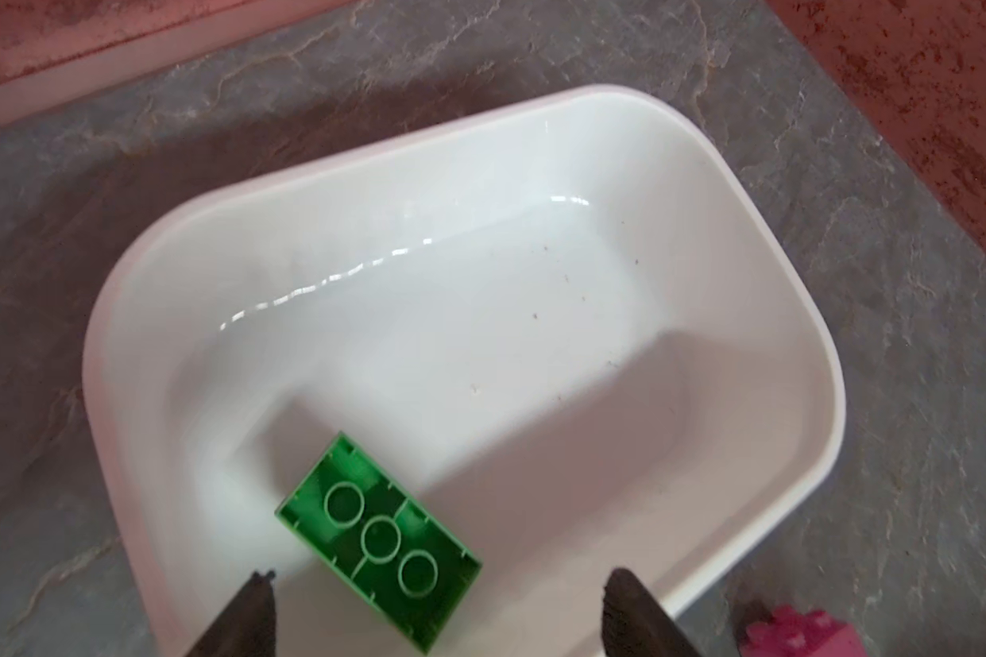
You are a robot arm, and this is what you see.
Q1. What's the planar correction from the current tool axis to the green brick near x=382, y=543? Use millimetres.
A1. 18 millimetres left, 61 millimetres down

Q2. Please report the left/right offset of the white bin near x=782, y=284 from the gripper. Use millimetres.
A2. 143 millimetres right

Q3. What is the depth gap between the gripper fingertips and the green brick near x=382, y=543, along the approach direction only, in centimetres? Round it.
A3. 6 centimetres

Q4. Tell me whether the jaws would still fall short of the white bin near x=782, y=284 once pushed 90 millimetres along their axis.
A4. yep

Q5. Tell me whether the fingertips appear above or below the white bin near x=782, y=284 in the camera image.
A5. below

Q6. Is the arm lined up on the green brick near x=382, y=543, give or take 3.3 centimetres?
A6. nope

